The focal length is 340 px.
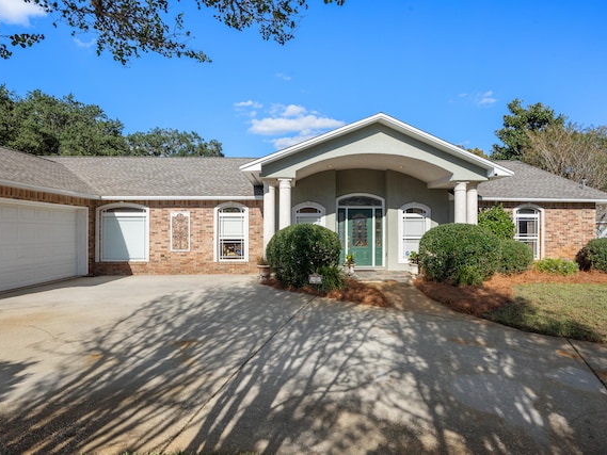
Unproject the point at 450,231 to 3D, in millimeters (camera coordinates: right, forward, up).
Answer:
(4276, 9534, -124)

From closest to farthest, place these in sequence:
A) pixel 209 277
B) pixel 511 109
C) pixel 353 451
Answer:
pixel 353 451 → pixel 209 277 → pixel 511 109

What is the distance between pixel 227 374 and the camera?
13.7ft

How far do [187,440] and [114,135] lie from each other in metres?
39.6

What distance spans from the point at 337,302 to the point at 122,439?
18.8ft

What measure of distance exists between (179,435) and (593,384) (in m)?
4.59

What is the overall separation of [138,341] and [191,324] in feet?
3.46

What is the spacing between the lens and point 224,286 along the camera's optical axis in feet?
33.3

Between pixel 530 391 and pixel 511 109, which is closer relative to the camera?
pixel 530 391

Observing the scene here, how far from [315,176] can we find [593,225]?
37.0 feet

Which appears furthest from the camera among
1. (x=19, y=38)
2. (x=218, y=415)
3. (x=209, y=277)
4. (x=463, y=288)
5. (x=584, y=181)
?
(x=584, y=181)

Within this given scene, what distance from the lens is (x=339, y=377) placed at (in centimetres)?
407

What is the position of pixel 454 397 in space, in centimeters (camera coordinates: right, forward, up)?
(164, 356, -185)

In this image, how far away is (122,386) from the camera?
3.92 metres

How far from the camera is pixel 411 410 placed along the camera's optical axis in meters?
3.32

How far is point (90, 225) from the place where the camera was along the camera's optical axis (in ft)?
41.7

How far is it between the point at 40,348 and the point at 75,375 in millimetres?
1446

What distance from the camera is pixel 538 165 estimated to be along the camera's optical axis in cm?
2241

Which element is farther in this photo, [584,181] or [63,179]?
[584,181]

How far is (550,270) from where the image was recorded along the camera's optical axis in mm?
10792

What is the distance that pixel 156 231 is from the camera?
12.8 m

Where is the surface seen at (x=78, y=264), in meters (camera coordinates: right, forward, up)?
(-8.15, 12.53, -1.36)

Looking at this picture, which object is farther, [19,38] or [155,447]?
[19,38]
